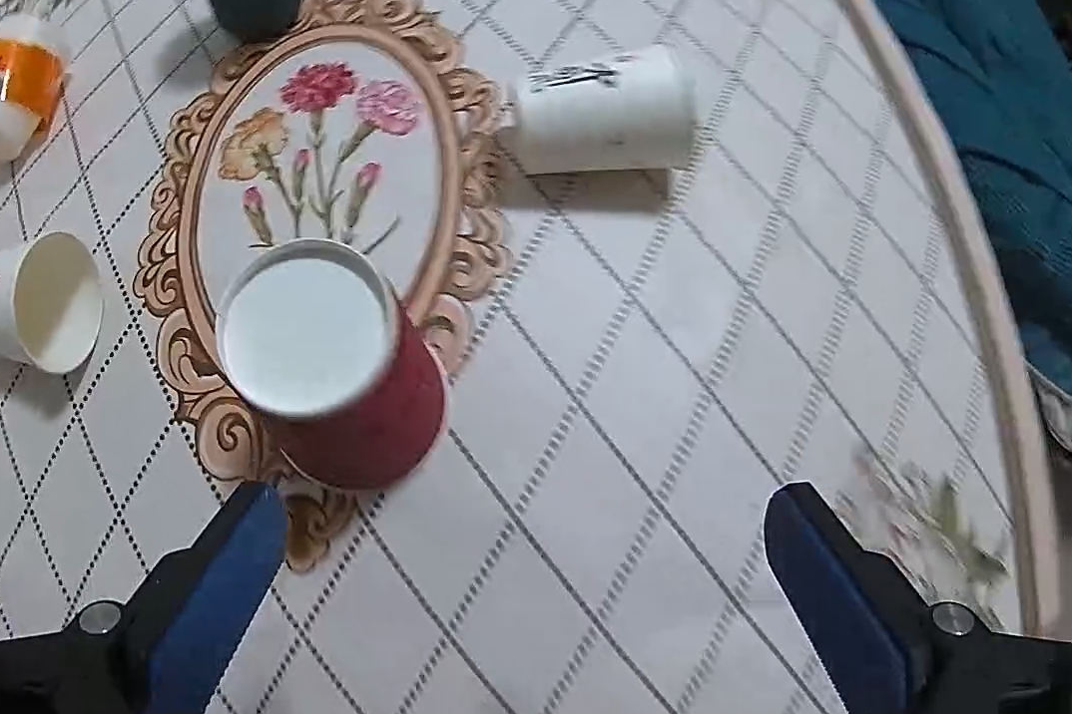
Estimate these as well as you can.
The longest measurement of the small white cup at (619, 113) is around 3.7 inches.
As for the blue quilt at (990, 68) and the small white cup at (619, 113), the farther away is the blue quilt.
